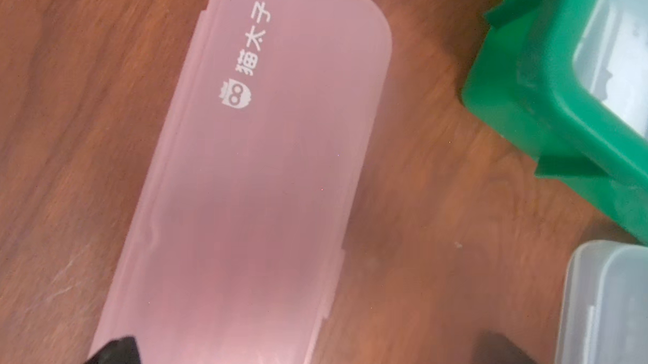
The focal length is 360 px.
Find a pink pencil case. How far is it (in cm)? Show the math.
Position in the image: (222, 291)
Endpoints: (144, 185), (341, 247)
Size in pixels = sqrt((341 - 144)**2 + (247 - 185)**2) = 207 px
True size ~ 7.3 cm
Distance from the camera = focal length * true size / size in pixels = 360 * 7.3 / 207 = 12.7 cm
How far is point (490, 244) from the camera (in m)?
0.18
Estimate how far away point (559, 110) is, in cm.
11.1
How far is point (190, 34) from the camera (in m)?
0.14
